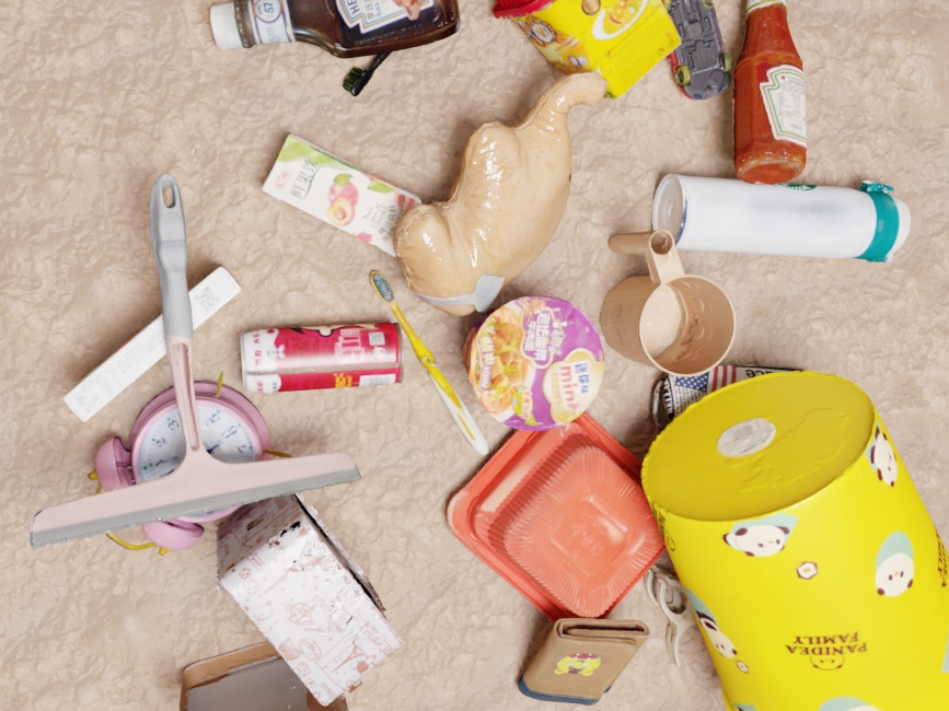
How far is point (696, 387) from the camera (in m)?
0.86
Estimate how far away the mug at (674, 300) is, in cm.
86.0
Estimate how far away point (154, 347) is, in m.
0.79
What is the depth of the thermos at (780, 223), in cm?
89.3
